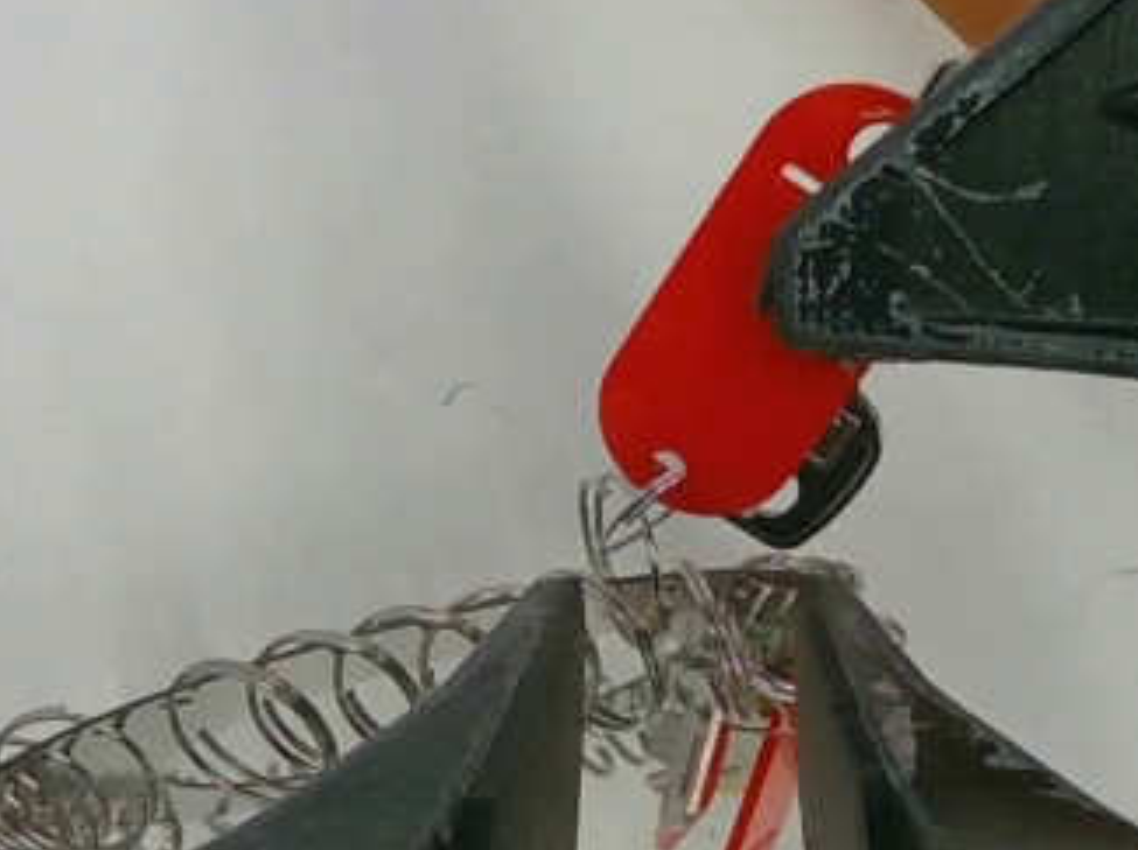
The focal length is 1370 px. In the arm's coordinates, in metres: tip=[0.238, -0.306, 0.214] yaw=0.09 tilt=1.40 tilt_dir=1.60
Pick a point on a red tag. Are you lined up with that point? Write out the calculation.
Red tag: pixel (705, 390)
Spot straight below the gripper: (685, 607)
Offset right in the picture: about -0.005 m
Offset up in the picture: about 0.012 m
Picture right, in the arm's axes = (cos(yaw), sin(yaw)) = (cos(0.09), sin(0.09)) = (0.996, 0.090)
Picture up, in the arm's axes = (-sin(yaw), cos(yaw)) = (-0.090, 0.996)
Move = offset right * picture right + offset up * picture up = -0.005 * (0.996, 0.090) + 0.012 * (-0.090, 0.996) = (-0.006, 0.012) m
New position = tip + move = (0.238, -0.306) + (-0.006, 0.012) = (0.232, -0.294) m
Length of the move = sqrt((-0.006)^2 + 0.012^2) = 0.013 m
Lined up (within 0.02 m)? 0.013 < 0.02, so yes
